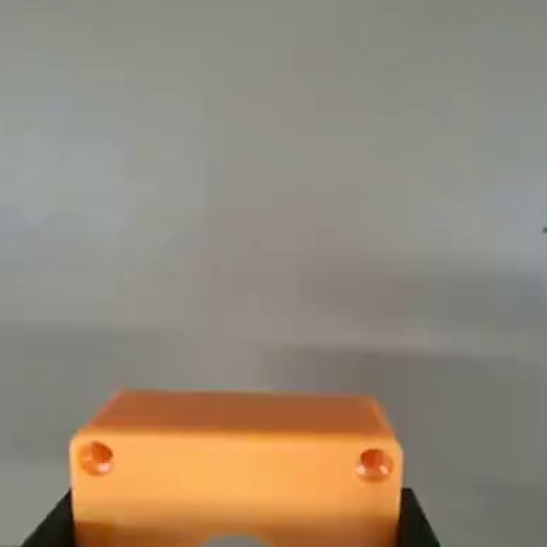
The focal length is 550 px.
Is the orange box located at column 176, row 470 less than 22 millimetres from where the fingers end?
No.
